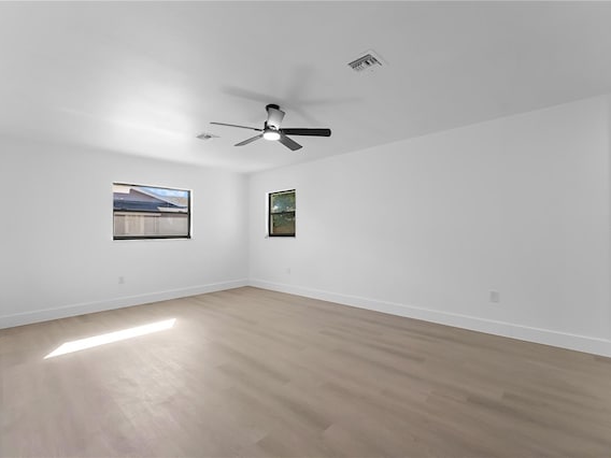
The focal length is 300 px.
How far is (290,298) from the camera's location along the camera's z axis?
5397mm

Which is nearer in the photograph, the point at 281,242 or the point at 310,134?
the point at 310,134

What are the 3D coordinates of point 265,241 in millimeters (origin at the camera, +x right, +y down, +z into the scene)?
(-872, 266, 6405)

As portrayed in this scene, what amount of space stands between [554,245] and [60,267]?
6.30 meters

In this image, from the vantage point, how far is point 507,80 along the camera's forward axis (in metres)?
2.61

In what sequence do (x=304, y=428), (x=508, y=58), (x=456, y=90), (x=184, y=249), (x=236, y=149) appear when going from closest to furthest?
(x=304, y=428), (x=508, y=58), (x=456, y=90), (x=236, y=149), (x=184, y=249)

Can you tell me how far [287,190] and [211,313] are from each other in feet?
9.09

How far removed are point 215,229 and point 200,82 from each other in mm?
3920

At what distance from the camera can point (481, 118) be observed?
3.52 m

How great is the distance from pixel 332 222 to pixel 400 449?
12.4ft

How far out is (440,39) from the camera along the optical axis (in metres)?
2.06

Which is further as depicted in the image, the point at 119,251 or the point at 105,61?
the point at 119,251

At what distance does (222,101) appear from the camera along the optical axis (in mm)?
2969

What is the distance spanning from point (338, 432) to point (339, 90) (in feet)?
8.88

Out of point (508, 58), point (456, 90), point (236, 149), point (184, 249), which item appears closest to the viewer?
point (508, 58)

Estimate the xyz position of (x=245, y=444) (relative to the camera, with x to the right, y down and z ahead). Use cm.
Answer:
(-34, 124, 170)

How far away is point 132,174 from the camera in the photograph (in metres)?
4.99

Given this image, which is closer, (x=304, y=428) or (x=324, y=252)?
(x=304, y=428)

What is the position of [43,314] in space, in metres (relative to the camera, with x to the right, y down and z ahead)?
(-3.60, 1.18, 4.10)

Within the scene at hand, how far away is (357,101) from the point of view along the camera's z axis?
301 cm

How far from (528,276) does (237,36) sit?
3.71m

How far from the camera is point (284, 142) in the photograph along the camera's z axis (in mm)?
3279

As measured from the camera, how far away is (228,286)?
6266mm
